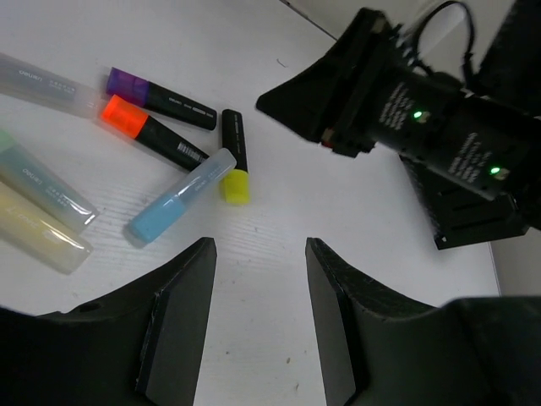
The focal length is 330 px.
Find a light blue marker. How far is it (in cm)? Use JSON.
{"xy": [172, 205], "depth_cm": 27.8}
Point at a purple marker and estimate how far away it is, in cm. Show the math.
Position in the image: (144, 93)
Endpoints: (108, 79), (216, 121)
Span in pixels = sqrt((216 - 108)**2 + (121 - 79)**2) = 116 px
True span ~ 10.4 cm
Depth = focal length * true span / span in pixels = 330 * 10.4 / 116 = 29.6 cm
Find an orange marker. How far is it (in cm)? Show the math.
Position in the image: (124, 116)
Endpoints: (107, 105), (198, 163)
Span in pixels = sqrt((198 - 107)**2 + (163 - 105)**2) = 108 px
True span ~ 9.0 cm
Depth = focal length * true span / span in pixels = 330 * 9.0 / 108 = 27.5 cm
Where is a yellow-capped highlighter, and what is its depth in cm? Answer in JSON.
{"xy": [235, 186], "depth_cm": 33.0}
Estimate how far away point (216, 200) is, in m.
0.330
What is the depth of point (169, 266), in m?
0.107
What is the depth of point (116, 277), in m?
0.256
